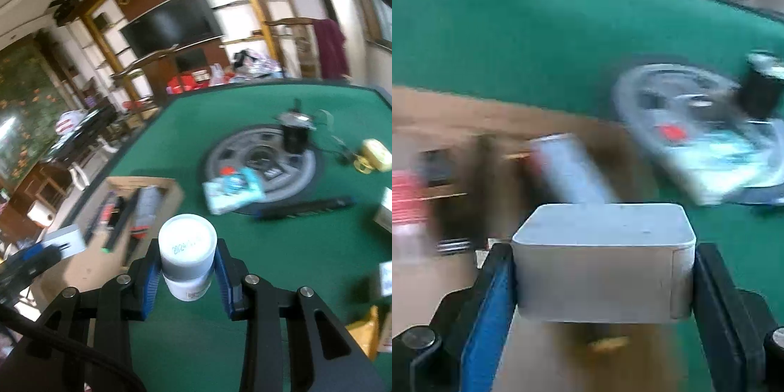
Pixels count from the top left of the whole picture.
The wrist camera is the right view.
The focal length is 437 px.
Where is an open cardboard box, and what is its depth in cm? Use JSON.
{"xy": [397, 310], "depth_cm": 19.5}
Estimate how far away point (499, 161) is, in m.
0.284
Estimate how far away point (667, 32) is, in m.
0.554
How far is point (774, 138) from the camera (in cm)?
42.3
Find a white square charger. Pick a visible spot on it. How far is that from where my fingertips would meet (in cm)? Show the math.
Where the fingertips would meet: at (600, 263), depth ~ 13.1 cm
White square charger: at (603, 262), depth ~ 10.8 cm
Ahead = object depth - fingertip depth = 10.8 - 13.1 = -2.3 cm
Right of the fingertips ~ 0.1 cm
Down from the fingertips ~ -0.6 cm
Total distance = sqrt(ahead**2 + right**2 + down**2) = sqrt((-2.3)**2 + 0.1**2 + (-0.6)**2) = 2.4 cm
